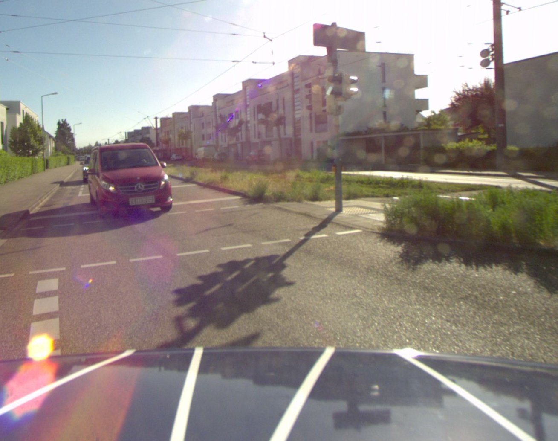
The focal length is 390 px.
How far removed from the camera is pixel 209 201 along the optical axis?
1270cm

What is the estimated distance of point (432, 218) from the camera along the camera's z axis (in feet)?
21.6

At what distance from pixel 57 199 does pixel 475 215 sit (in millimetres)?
14495

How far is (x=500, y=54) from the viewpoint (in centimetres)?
2326

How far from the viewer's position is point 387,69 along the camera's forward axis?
153 ft

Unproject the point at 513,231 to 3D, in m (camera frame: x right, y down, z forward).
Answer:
(2.84, 0.07, 5.73)

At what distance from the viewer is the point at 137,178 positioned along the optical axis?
30.5 ft

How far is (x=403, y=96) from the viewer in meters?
48.2

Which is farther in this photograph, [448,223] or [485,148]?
[485,148]

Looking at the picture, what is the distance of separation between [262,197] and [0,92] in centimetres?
3600

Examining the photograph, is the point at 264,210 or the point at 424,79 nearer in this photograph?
the point at 264,210

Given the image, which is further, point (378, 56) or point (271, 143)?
point (271, 143)

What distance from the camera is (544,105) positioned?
2610cm

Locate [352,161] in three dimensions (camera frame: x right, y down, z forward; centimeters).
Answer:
(672, -590, 3972)

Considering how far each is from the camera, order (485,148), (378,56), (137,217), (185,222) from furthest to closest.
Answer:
(378,56)
(485,148)
(137,217)
(185,222)

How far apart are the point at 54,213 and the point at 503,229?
1134 centimetres

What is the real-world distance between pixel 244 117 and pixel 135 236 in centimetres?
5896

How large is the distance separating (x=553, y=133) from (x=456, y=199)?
1689 cm

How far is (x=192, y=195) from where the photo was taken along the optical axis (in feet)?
47.1

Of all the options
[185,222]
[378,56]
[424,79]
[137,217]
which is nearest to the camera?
[185,222]

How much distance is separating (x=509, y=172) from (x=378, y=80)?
85.4ft

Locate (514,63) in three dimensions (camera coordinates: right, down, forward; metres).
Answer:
(14.56, -10.15, 27.00)

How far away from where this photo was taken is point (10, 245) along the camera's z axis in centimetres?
723
